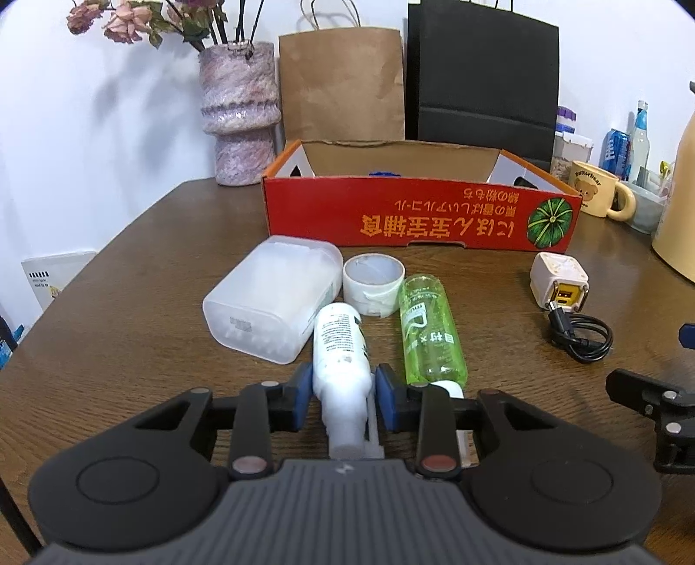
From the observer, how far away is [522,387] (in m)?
0.168

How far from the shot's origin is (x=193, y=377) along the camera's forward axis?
178mm

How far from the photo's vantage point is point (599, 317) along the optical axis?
21.8 centimetres

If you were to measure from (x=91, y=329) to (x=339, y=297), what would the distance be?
0.699 ft

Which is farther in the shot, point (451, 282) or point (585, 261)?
point (585, 261)

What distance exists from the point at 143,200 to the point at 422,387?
2.430ft

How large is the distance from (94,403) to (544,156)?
66.9 cm

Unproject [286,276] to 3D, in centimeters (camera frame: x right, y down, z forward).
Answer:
(-3.7, -0.9, 20.0)

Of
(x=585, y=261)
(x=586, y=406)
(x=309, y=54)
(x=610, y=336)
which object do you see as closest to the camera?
(x=586, y=406)

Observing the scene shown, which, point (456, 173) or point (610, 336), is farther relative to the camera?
point (456, 173)

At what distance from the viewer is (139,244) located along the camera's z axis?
1.096ft

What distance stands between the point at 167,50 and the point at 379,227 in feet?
1.895

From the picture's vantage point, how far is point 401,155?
1.528 ft

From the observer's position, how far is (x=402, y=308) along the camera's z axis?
198 mm

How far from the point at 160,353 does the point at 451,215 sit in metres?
0.268

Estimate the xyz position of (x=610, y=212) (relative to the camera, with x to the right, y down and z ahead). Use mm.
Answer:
(464, -136, 414)

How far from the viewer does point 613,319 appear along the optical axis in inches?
8.45

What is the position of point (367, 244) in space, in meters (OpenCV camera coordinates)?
(0.021, -0.044, 0.307)

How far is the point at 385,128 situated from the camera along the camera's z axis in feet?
1.573

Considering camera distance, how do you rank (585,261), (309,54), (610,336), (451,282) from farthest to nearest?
(309,54) > (585,261) > (451,282) > (610,336)

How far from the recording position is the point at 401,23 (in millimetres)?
427

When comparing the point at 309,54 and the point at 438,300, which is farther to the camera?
the point at 309,54

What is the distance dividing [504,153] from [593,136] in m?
0.365
